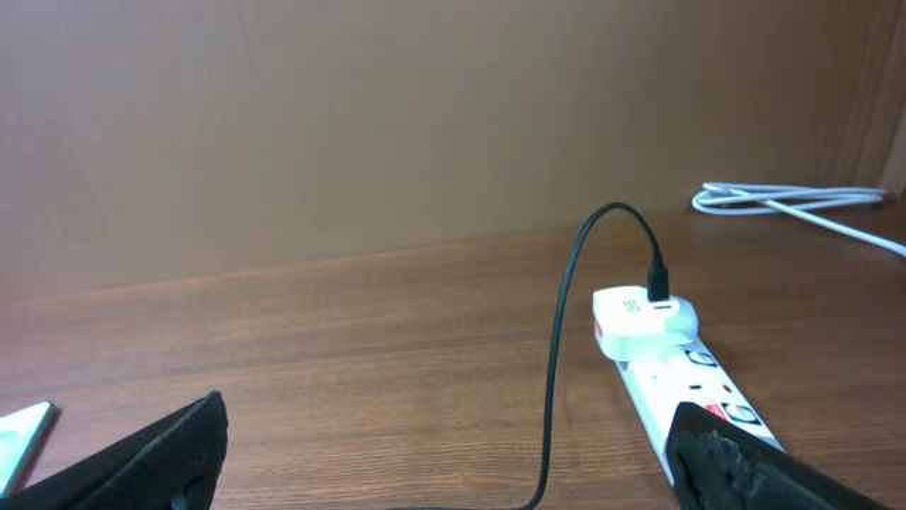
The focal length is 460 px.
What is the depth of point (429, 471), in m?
0.306
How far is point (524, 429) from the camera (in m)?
0.325
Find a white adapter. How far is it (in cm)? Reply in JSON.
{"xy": [646, 332], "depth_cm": 32.3}
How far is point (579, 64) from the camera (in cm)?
53.6
